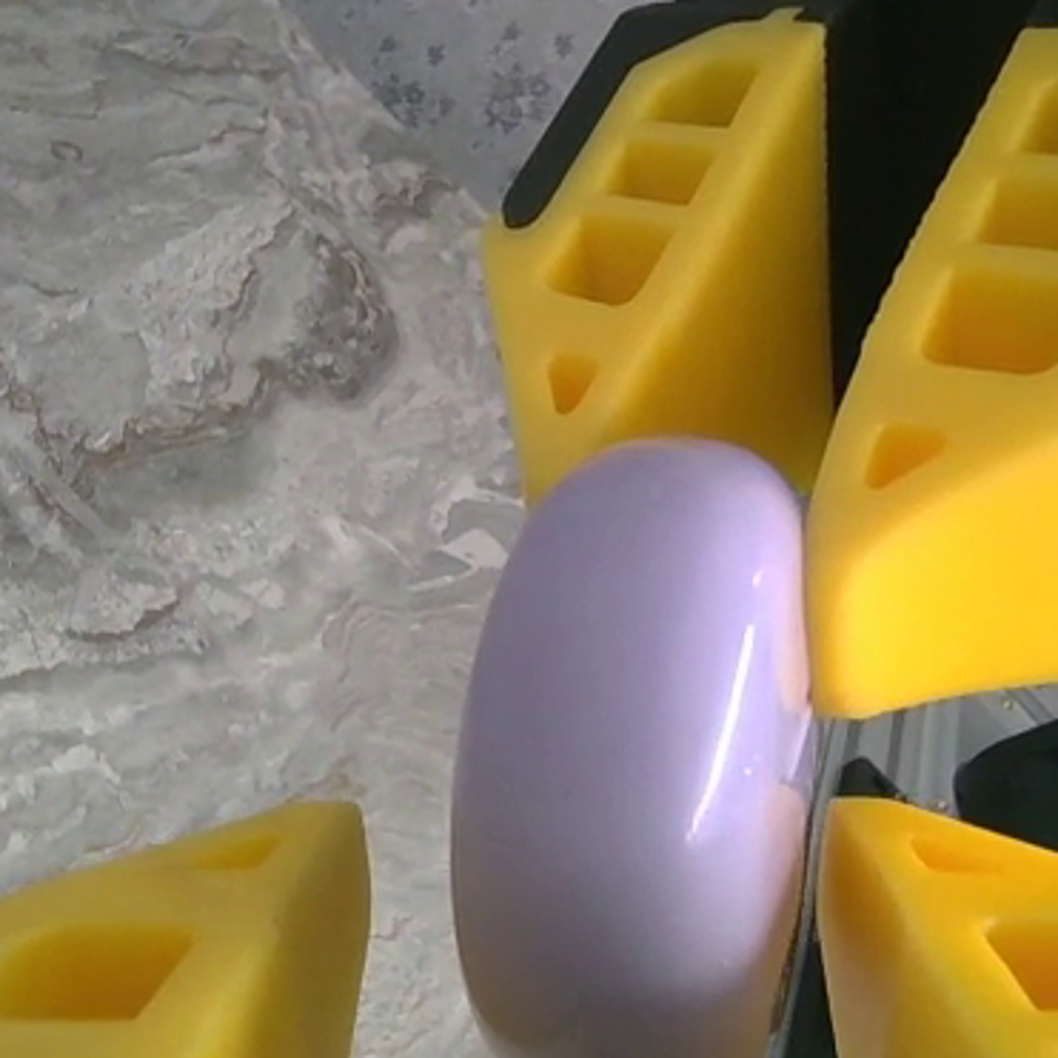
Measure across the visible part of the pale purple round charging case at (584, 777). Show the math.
Real size ≈ 2.5 cm
Edge pixels: (458, 769), (808, 792)
Apparent size = √((808 − 458)² + (792 − 769)²) = 351 px
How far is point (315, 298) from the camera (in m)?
0.506
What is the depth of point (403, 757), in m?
0.388
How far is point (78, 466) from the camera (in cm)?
36.9
